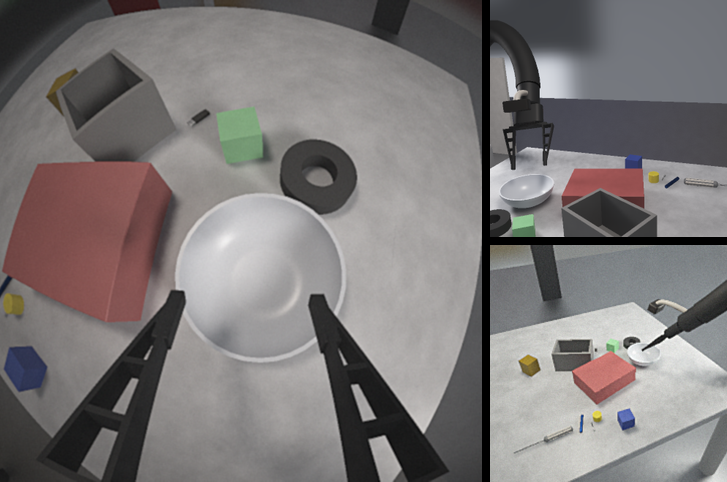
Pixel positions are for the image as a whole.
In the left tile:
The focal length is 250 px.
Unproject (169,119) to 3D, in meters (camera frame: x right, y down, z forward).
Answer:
(-0.075, -0.128, 0.231)

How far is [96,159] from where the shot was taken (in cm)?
20.6

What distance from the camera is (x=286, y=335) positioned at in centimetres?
16.9

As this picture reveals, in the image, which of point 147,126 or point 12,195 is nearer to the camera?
point 147,126

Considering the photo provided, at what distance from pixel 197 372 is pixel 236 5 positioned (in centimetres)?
278.3

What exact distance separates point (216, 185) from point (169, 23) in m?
0.416

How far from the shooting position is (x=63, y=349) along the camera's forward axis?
0.197 metres

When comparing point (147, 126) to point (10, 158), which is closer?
point (147, 126)

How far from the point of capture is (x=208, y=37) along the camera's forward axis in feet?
1.005

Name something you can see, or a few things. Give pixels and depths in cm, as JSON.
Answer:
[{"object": "cube", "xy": [240, 135], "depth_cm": 19.6}, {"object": "bin", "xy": [120, 119], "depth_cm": 19.0}, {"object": "plug", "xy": [199, 117], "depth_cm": 24.5}, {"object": "box", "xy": [89, 235], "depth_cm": 16.6}, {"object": "cylinder", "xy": [13, 303], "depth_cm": 19.7}, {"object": "bowl", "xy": [259, 276], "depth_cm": 19.5}]

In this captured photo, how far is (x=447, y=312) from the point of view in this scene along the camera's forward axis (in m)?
0.169

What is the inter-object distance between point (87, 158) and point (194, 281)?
22.1 cm

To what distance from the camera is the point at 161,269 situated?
0.209 metres

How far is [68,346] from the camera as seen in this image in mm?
197

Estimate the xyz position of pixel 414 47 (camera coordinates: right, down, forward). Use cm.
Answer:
(148.8, -169.1, 129.4)

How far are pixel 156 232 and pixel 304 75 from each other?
25.9 centimetres

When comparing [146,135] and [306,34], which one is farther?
[306,34]

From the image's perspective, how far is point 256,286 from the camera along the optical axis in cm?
19.3
